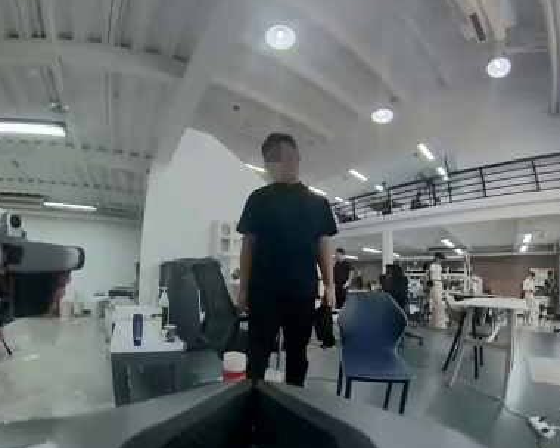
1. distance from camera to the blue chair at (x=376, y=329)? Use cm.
132.3
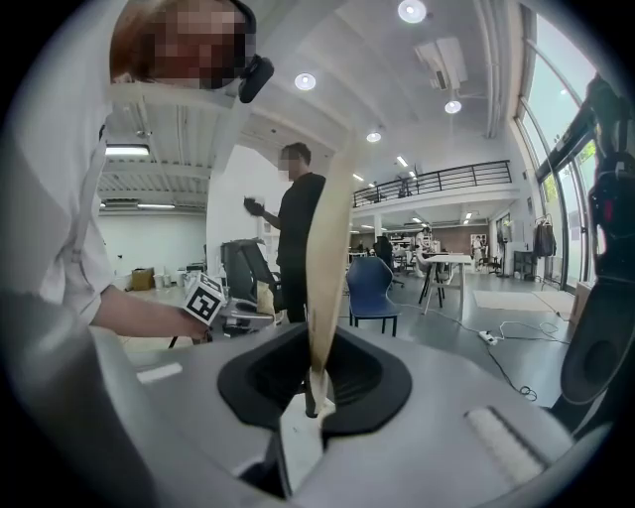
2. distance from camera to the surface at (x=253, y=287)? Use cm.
145.2
